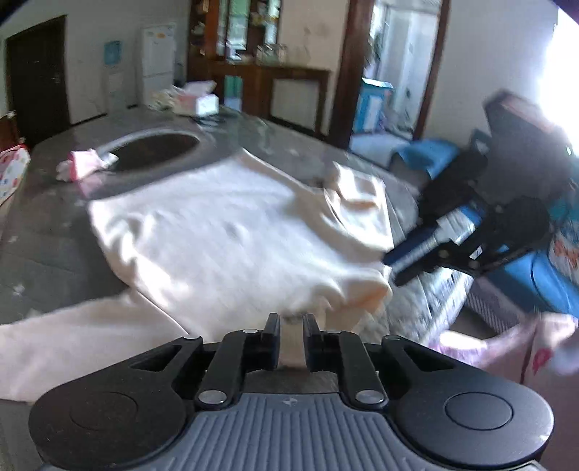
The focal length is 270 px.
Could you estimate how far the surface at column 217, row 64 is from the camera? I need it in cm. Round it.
179 cm.
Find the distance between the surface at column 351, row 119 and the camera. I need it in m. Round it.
2.27 m.
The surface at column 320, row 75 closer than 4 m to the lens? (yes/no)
Yes.
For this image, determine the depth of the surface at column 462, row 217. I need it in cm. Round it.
41 cm.
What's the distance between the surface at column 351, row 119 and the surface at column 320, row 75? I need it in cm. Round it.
54 cm.
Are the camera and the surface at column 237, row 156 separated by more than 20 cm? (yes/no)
Yes.
